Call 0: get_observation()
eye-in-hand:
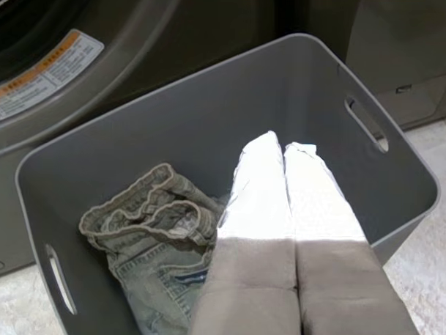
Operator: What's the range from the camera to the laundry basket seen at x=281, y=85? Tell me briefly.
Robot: Approximately 0.617 metres.
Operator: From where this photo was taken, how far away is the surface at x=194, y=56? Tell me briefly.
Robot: Depth: 0.532 metres.
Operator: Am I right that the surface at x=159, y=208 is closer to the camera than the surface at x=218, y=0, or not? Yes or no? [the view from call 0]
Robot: no
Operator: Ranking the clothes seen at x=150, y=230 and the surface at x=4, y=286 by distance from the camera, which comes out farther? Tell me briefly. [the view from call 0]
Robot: The surface at x=4, y=286 is farther.
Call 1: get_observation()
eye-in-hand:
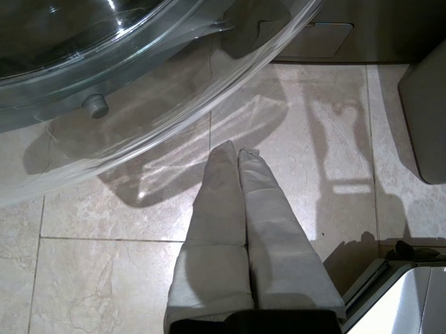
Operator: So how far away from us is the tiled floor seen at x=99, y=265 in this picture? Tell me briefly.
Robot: Somewhere near 0.601 metres.
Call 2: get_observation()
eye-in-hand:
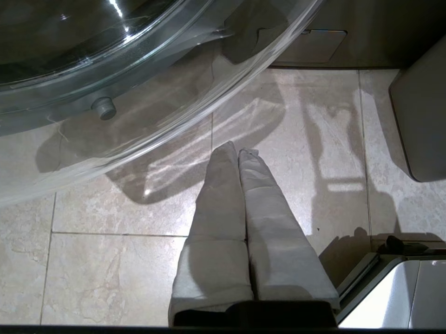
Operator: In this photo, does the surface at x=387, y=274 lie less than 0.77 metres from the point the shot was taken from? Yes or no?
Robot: yes
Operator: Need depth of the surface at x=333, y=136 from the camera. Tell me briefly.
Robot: Somewhere near 0.675 metres.
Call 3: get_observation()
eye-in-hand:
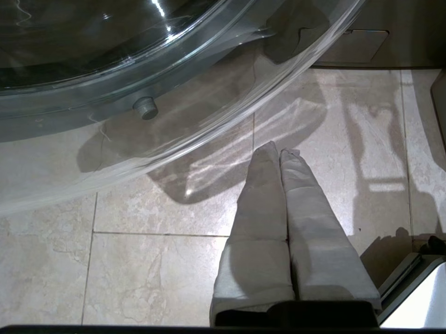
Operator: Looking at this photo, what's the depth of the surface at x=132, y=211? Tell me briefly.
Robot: Roughly 0.653 metres from the viewpoint.
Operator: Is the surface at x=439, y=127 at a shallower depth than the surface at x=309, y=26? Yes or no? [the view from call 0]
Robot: no
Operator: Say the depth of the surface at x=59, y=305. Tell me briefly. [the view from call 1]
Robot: About 0.582 metres.
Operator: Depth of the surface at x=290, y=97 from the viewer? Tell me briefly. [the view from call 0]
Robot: Approximately 0.638 metres.
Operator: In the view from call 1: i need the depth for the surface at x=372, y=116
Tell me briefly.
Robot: Looks like 0.688 metres.
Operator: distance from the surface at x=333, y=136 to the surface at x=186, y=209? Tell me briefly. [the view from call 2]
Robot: Best guess: 0.355 metres.
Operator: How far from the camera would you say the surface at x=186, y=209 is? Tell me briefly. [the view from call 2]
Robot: Looks like 0.634 metres.
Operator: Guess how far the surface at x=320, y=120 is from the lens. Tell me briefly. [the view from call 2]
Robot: I'd say 0.682 metres.
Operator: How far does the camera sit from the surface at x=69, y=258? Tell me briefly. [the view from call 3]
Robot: 0.646 metres.
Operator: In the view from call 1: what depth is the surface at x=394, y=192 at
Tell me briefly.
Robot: The camera is 0.656 metres from the surface at x=394, y=192.
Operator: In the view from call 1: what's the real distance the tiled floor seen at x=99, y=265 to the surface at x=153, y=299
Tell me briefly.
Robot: Best guess: 0.122 metres.
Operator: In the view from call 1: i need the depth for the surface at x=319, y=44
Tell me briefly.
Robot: Depth: 0.625 metres.
